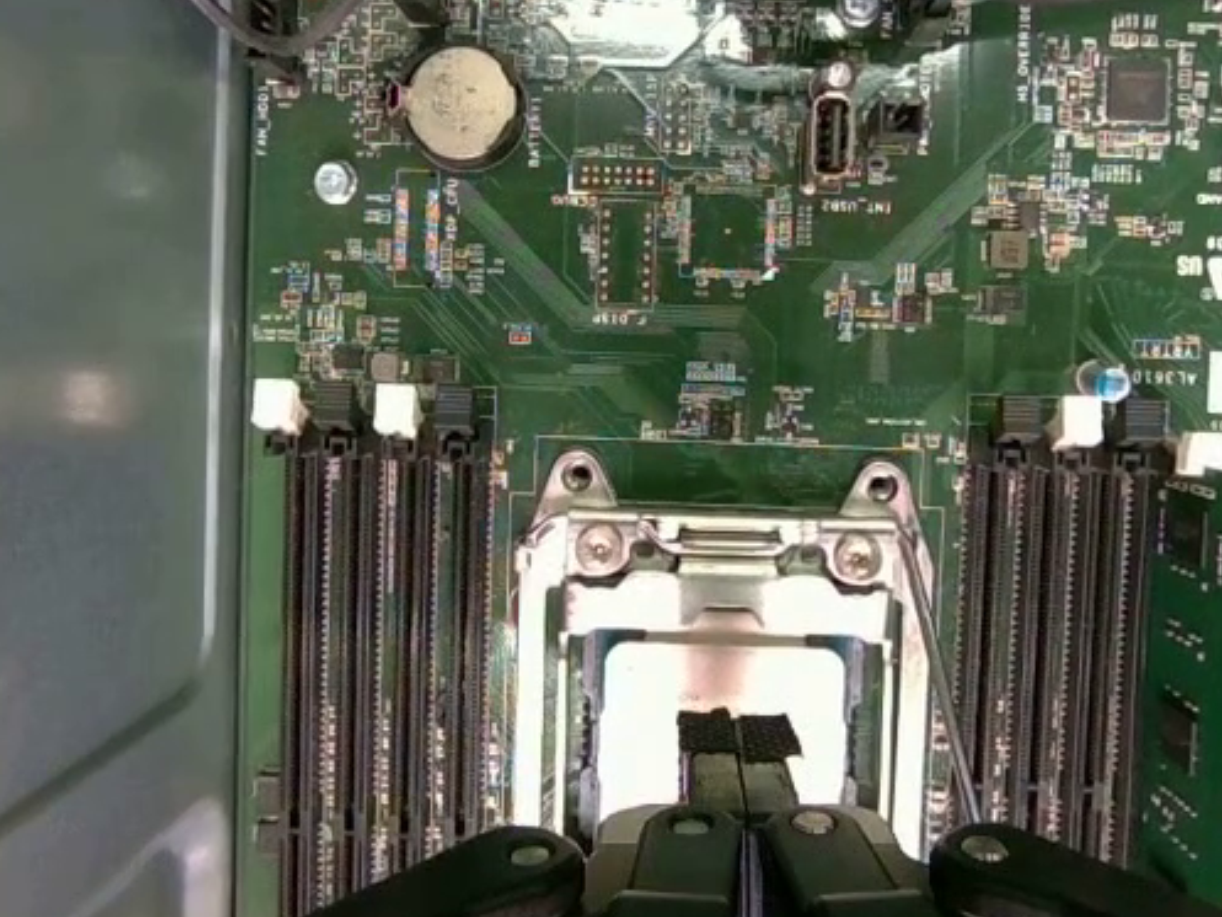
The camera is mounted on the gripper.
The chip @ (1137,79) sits 177 millimeters from the camera.
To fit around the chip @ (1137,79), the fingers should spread 11 millimeters.
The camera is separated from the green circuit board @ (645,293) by 179 millimeters.
